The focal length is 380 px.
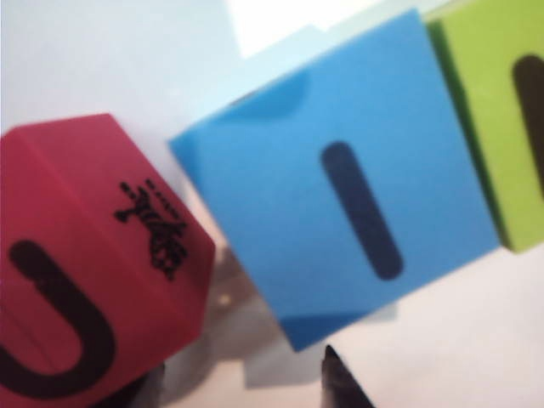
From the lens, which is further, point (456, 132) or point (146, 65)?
point (146, 65)

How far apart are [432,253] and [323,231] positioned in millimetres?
23

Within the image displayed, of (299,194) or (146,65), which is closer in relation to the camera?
(299,194)

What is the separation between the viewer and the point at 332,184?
7.0 cm

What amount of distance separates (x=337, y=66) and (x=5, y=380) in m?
0.082

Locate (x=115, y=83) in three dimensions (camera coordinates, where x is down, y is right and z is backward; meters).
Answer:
(-0.034, -0.045, -0.107)

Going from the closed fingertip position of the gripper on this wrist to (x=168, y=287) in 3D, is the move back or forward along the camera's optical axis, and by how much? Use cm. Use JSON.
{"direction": "back", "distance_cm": 2.2}

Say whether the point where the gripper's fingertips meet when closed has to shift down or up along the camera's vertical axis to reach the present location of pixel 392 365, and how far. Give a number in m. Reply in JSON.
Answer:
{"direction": "down", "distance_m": 0.022}

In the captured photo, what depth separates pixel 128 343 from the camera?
0.071 meters

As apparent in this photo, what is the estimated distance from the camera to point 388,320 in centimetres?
13.9

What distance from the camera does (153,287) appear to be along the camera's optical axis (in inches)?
2.70

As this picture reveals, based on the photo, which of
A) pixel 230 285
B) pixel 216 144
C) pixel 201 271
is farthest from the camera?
pixel 230 285

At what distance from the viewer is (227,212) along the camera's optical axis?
69mm

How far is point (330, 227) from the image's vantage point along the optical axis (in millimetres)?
72

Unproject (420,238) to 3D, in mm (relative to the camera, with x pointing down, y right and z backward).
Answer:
(6, 27, -75)

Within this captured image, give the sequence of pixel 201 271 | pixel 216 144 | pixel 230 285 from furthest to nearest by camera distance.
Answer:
pixel 230 285
pixel 201 271
pixel 216 144

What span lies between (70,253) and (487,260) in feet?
0.430

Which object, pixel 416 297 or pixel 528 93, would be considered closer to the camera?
pixel 528 93

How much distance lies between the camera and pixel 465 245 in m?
0.077

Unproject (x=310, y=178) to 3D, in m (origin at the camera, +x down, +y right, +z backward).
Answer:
(-0.005, 0.006, -0.069)

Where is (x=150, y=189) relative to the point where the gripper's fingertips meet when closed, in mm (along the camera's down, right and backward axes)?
(-42, -24, -4)

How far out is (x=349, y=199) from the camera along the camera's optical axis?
71 millimetres

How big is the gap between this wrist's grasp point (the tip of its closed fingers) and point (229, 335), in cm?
4.0

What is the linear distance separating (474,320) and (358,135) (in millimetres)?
111

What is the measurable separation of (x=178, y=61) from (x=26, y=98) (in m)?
0.042

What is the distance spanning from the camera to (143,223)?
81 mm
